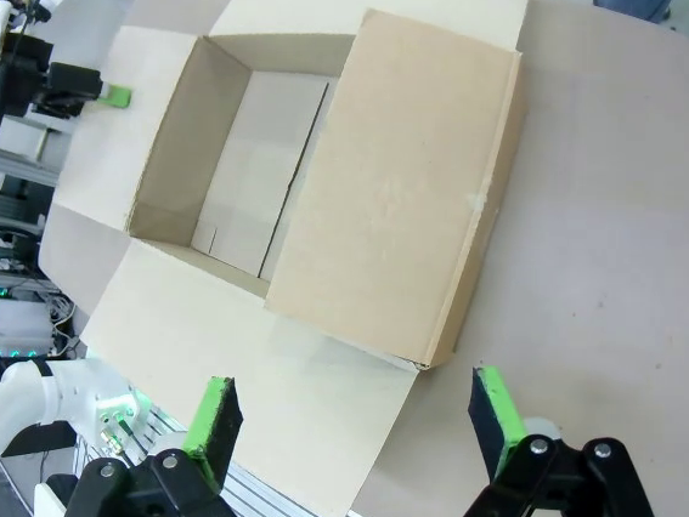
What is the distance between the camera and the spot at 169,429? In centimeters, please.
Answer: 70.9cm
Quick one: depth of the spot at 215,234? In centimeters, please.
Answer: 52.2cm
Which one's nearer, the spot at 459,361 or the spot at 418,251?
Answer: the spot at 418,251
